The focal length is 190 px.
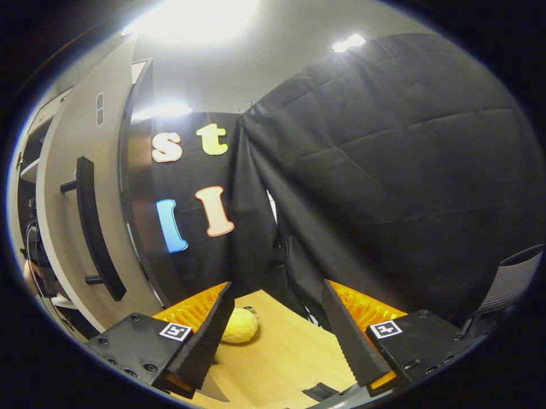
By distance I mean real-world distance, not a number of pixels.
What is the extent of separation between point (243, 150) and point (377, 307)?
124.5 cm

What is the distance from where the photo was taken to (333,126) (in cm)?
67.8

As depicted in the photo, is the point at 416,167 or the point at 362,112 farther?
the point at 362,112

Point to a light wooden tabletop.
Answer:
(287,352)

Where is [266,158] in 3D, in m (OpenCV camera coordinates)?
(-0.040, -0.321, 1.072)

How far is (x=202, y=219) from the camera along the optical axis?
96.8cm

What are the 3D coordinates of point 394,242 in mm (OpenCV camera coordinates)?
(449, 158, 545)

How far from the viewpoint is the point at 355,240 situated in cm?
68.5

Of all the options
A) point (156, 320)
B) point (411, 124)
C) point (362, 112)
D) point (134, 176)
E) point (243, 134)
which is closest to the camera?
point (156, 320)

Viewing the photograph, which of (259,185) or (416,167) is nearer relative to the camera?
(416,167)

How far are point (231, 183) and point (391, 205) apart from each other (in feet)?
2.95

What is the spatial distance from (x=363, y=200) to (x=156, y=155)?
3.539 feet

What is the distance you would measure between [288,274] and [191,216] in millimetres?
686

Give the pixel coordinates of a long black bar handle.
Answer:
[94,233]

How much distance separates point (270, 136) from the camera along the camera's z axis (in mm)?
1018

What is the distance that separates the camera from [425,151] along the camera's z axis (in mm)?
412

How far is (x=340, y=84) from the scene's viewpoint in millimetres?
590

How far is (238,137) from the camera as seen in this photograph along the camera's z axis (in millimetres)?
1221

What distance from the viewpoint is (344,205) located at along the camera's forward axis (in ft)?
2.28
